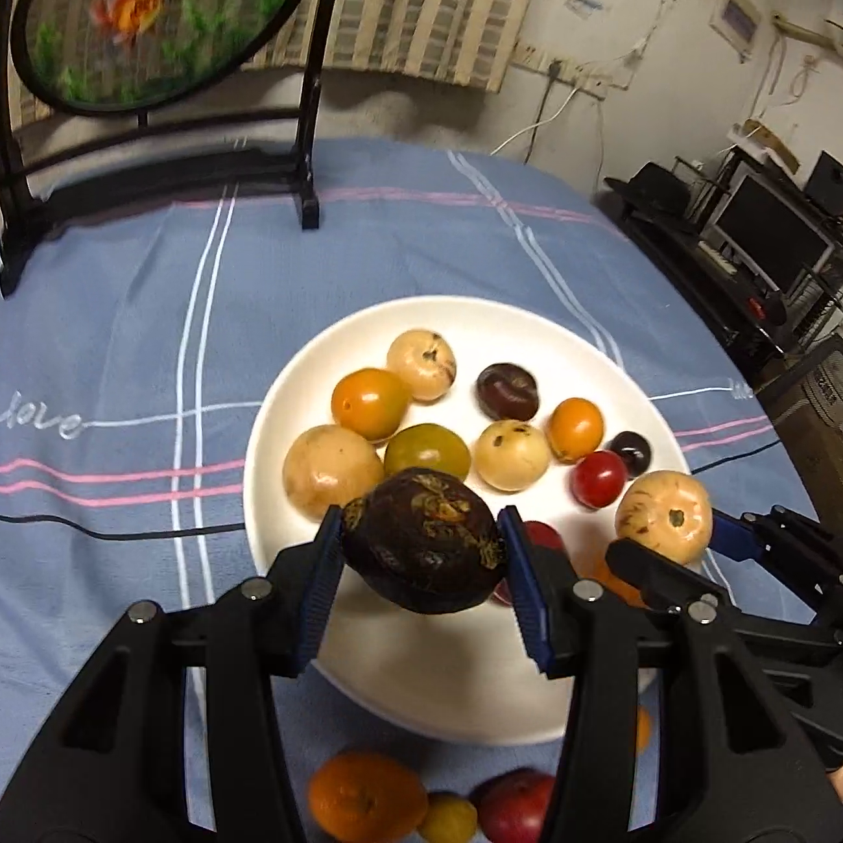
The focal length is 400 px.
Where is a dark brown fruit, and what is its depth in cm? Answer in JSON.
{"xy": [422, 539], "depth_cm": 9.7}
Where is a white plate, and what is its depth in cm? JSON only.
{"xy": [451, 677], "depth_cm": 14.5}
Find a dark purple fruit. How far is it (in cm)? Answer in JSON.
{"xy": [631, 446], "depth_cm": 22.2}
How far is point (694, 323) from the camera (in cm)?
38.9
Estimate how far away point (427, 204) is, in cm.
38.7
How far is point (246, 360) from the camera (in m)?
0.230
